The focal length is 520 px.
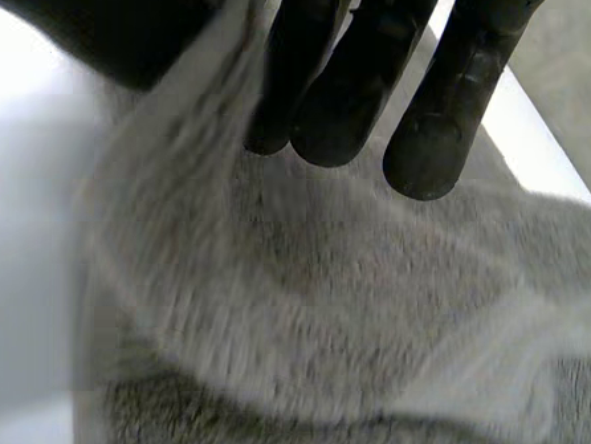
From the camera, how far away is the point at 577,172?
1.950 feet

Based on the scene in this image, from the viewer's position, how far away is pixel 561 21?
59.9 centimetres

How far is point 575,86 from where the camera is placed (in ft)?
1.949

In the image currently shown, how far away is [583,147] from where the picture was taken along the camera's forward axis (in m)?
0.592

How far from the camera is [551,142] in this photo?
595 millimetres

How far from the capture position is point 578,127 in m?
0.594

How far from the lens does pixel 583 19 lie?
0.584 metres
